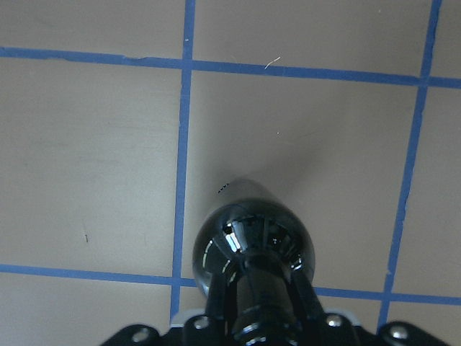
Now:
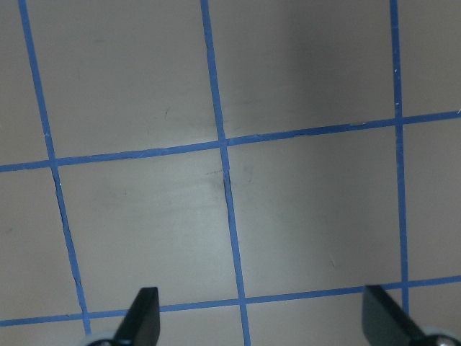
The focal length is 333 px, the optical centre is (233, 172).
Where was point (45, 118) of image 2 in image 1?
out of view
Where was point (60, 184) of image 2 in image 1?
out of view
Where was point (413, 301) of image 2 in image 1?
[183, 305]
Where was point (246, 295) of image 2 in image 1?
out of view
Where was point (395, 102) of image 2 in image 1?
[185, 38]
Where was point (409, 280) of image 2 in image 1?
[182, 276]
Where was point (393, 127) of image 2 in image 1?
[179, 71]
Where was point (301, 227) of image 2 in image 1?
[48, 182]
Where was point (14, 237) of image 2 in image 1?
out of view
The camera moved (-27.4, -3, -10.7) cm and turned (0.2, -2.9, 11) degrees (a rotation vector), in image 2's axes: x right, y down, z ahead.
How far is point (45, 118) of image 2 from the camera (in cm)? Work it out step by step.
Same point in image 1: out of view, so can't triangulate
Depth by eye ≈ 46.1 cm
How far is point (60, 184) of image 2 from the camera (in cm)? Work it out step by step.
Same point in image 1: out of view, so can't triangulate
Depth by eye ≈ 47.6 cm
